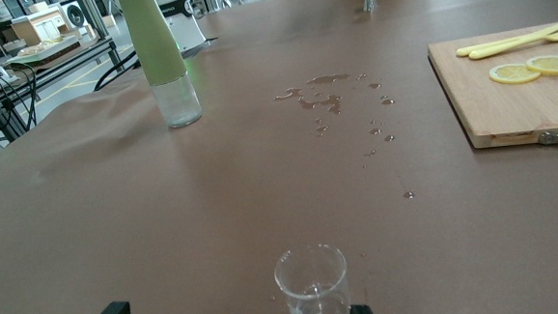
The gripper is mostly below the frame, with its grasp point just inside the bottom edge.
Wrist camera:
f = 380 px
axial distance tip to the cup at (311, 304) (cm)	7.8
